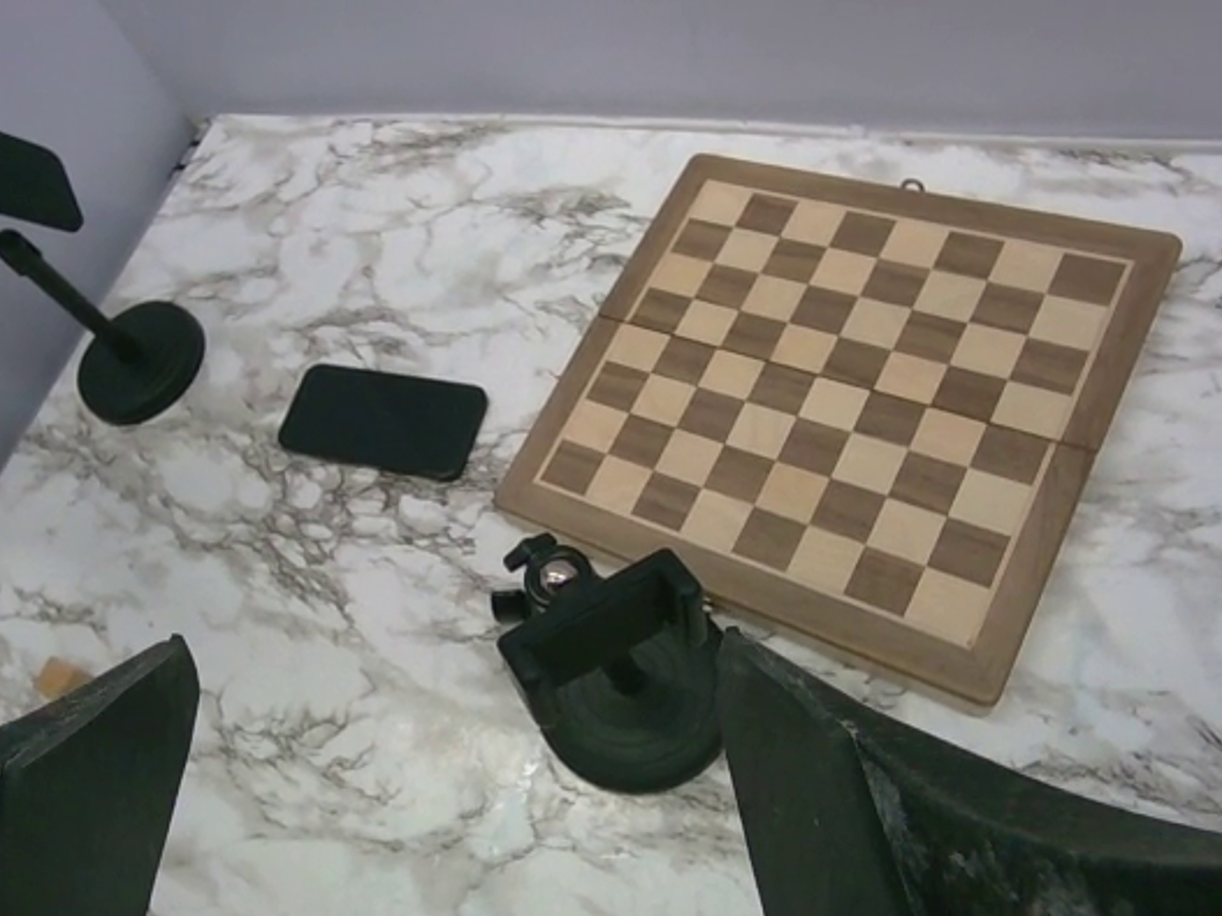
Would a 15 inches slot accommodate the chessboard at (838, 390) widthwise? yes
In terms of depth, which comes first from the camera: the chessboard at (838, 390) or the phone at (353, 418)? The chessboard sits closer.
